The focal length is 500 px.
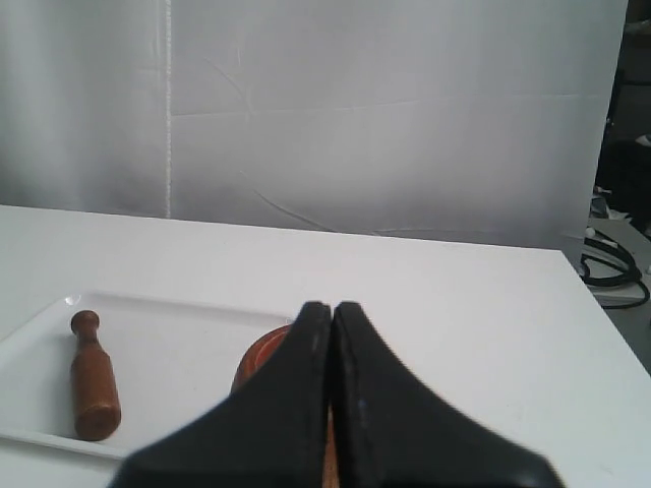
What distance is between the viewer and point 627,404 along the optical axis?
435 millimetres

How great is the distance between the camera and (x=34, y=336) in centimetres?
49.0

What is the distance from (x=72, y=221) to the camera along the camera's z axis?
0.77 metres

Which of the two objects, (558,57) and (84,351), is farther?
(558,57)

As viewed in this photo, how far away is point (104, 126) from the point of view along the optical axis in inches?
32.16

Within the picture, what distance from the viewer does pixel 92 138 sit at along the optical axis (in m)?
0.83

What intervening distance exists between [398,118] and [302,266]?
28.1cm

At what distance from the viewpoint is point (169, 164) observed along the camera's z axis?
834 mm

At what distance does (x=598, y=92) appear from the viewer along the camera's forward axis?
69.2 cm

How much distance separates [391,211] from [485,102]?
22.1 cm

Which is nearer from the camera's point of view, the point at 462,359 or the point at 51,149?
the point at 462,359

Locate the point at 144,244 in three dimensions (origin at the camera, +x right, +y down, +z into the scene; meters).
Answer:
(-0.251, 0.030, 0.700)

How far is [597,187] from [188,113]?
249.8cm

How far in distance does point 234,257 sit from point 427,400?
61.1 centimetres

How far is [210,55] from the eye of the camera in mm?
762

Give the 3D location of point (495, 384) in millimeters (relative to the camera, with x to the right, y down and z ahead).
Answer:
(153, 146, 453)

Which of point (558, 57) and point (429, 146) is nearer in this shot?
point (558, 57)

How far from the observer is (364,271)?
25.48 inches

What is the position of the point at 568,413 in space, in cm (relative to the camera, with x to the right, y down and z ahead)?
(20.3, 16.0, 42.4)

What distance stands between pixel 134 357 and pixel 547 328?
42.0 cm

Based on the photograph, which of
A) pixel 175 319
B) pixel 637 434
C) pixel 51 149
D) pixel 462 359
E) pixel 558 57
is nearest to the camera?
pixel 637 434

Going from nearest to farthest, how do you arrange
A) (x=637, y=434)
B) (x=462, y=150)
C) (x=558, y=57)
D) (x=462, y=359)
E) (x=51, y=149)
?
(x=637, y=434), (x=462, y=359), (x=558, y=57), (x=462, y=150), (x=51, y=149)

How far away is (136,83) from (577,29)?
0.64 metres
